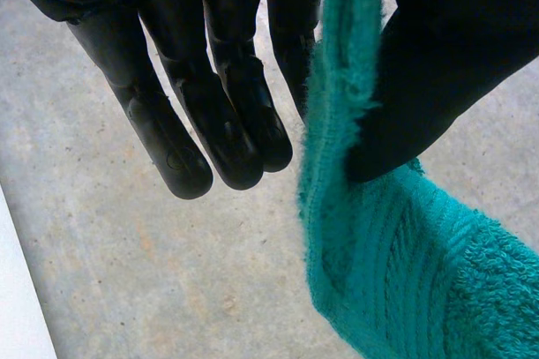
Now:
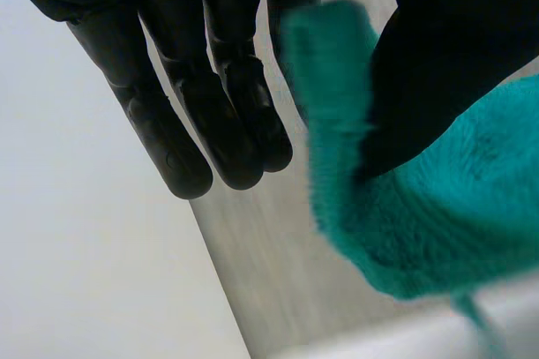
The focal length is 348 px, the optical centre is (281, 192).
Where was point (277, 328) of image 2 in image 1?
out of view
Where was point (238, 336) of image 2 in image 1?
out of view
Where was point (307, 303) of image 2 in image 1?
out of view
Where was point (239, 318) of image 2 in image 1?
out of view
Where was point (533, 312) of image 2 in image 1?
out of view
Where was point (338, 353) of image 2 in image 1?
out of view
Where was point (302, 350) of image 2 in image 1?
out of view
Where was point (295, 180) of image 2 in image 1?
out of view
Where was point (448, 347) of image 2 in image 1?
out of view
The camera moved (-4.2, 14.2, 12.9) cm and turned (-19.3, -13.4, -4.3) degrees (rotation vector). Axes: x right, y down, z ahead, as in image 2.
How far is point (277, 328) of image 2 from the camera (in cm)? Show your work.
In image 1: out of view, so can't triangulate
Depth ≈ 64.9 cm
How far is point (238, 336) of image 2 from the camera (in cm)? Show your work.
In image 1: out of view, so can't triangulate
Depth ≈ 64.2 cm
